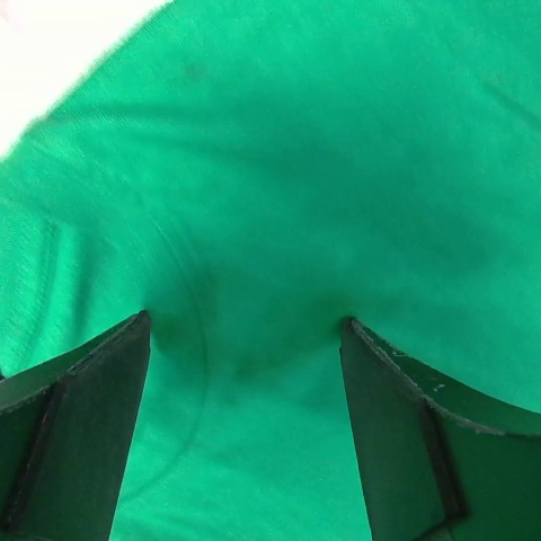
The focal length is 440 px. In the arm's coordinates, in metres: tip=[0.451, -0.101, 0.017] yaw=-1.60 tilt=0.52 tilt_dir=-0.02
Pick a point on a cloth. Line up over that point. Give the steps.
Cloth: pixel (242, 339)
Spot straight below the gripper: (245, 321)
Error right in the picture ~ -0.001 m
Error up in the picture ~ -0.007 m
Picture right, in the arm's axes = (cos(yaw), sin(yaw)) = (cos(-1.60), sin(-1.60)) = (-0.029, -1.000)
Picture up, in the arm's axes = (-sin(yaw), cos(yaw)) = (1.000, -0.029)
Move = error right * picture right + error up * picture up = -0.001 * (-0.029, -1.000) + (-0.007) * (1.000, -0.029) = (-0.007, 0.001) m
Target = tip + move = (0.451, -0.101) + (-0.007, 0.001) = (0.444, -0.100) m
Distance to move = sqrt((-0.007)**2 + 0.001**2) = 0.007 m
Lined up to begin with (within 0.02 m)? 0.007 < 0.02, so yes
